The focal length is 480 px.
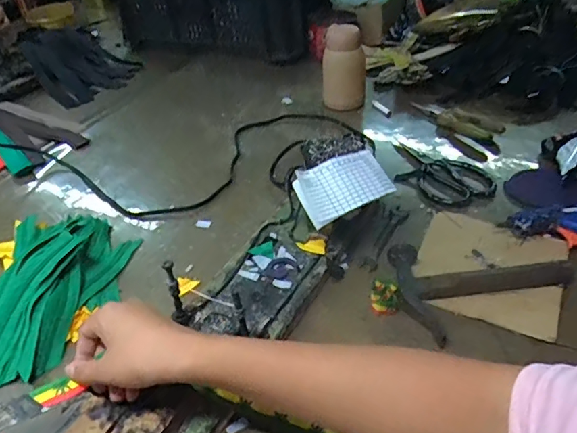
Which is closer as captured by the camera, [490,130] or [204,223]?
[204,223]

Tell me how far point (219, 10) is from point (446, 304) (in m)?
0.88

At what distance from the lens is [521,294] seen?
0.50 m

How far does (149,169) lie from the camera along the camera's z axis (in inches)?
30.90

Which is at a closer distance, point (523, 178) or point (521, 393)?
point (521, 393)

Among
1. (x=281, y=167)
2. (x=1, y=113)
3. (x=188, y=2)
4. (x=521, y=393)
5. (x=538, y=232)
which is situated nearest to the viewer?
(x=521, y=393)

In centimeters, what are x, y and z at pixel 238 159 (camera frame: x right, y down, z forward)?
(-8.2, -9.3, 78.4)

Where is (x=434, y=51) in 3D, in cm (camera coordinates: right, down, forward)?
(30.4, -34.3, 100.7)

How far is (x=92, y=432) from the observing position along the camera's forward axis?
0.38 meters

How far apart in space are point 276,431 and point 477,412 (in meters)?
0.18

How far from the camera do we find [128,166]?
802 millimetres

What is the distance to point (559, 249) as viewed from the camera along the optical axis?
564 millimetres

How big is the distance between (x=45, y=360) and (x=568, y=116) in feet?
2.73

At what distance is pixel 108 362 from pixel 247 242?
9.81 inches

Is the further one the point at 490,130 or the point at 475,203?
the point at 490,130

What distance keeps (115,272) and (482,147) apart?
567 mm

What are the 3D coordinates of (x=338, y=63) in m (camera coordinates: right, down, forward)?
(0.085, -0.259, 0.818)

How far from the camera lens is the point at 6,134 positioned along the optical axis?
919mm

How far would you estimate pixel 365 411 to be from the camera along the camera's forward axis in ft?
1.09

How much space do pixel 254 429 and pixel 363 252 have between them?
239mm

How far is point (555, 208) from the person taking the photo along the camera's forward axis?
588 millimetres

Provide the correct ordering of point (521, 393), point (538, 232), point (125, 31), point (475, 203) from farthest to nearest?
point (125, 31)
point (475, 203)
point (538, 232)
point (521, 393)

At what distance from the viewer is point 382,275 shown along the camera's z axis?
536mm
